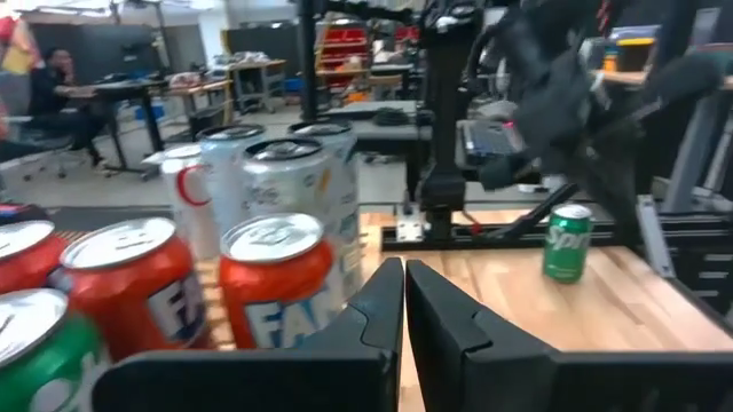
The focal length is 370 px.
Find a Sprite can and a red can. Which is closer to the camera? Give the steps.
Sprite can: at (570, 224), depth ≈ 57.5 cm
Red can: at (276, 263), depth ≈ 18.2 cm
Depths: 18.2 < 57.5
Closer: red can
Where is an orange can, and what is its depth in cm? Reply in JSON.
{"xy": [31, 247], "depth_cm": 20.6}
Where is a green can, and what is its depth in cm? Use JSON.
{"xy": [54, 361], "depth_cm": 13.6}
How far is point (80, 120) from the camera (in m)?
3.556
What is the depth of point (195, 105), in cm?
407.7
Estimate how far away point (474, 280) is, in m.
0.642
